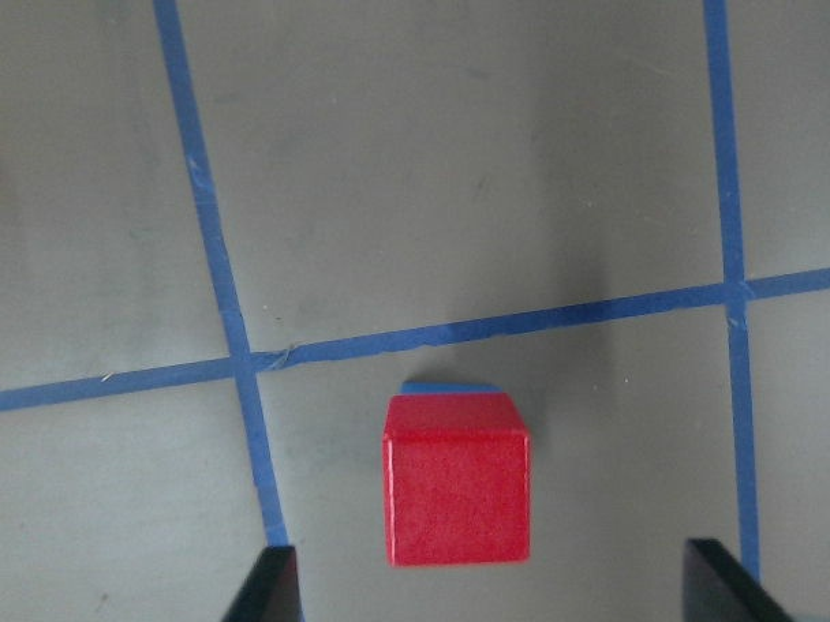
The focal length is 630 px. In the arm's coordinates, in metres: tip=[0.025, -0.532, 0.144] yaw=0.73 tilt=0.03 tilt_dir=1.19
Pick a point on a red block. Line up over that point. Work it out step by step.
Red block: pixel (456, 476)
Spot straight below the gripper: (472, 487)
Error right in the image ≈ -0.004 m
Error up in the image ≈ 0.004 m
Image right, in the arm's axes = (cos(yaw), sin(yaw)) = (cos(0.73), sin(0.73)) = (0.745, 0.667)
Image up, in the arm's axes = (-sin(yaw), cos(yaw)) = (-0.667, 0.745)
Move = error right × image right + error up × image up = -0.004 × (0.745, 0.667) + 0.004 × (-0.667, 0.745) = (-0.006, 0.000) m
New position = tip + move = (0.025, -0.532) + (-0.006, 0.000) = (0.019, -0.532) m
Distance to move = √((-0.006)² + 0.000²) = 0.006 m
Lined up already (within 0.02 m)? 0.006 < 0.02, so yes
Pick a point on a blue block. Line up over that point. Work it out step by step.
Blue block: pixel (451, 389)
Spot straight below the gripper: (472, 487)
Error right in the image ≈ -0.003 m
Error up in the image ≈ 0.015 m
Image right, in the arm's axes = (cos(yaw), sin(yaw)) = (cos(0.73), sin(0.73)) = (0.745, 0.667)
Image up, in the arm's axes = (-sin(yaw), cos(yaw)) = (-0.667, 0.745)
Move = error right × image right + error up × image up = -0.003 × (0.745, 0.667) + 0.015 × (-0.667, 0.745) = (-0.012, 0.009) m
New position = tip + move = (0.025, -0.532) + (-0.012, 0.009) = (0.013, -0.523) m
Distance to move = √((-0.012)² + 0.009²) = 0.015 m
Lined up already (within 0.02 m)? 0.015 < 0.02, so yes
